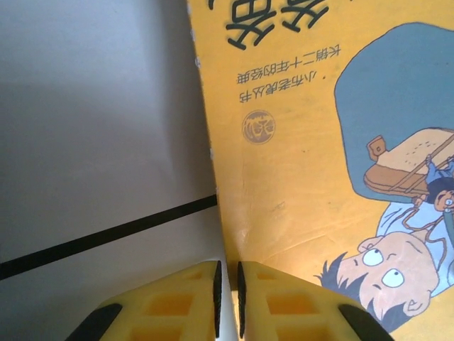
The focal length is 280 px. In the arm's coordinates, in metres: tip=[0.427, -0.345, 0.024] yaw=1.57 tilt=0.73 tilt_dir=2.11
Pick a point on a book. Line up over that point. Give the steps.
Book: at (328, 97)
Going straight down, the gripper lands at: (229, 274)
Error right in the image: about 0.030 m
Error up in the image: about 0.059 m
Image right, in the arm's axes = (cos(yaw), sin(yaw)) = (cos(1.57), sin(1.57)) = (0.001, 1.000)
Image up, in the arm's axes = (-sin(yaw), cos(yaw)) = (-1.000, 0.001)
Move = error right * image right + error up * image up = 0.030 * (0.001, 1.000) + 0.059 * (-1.000, 0.001) = (-0.059, 0.030) m
New position = tip + move = (0.427, -0.345) + (-0.059, 0.030) = (0.368, -0.315) m
Length of the move = sqrt((-0.059)^2 + 0.030^2) = 0.066 m
Lined up before moving (within 0.02 m)? 0.066 >= 0.02, so no
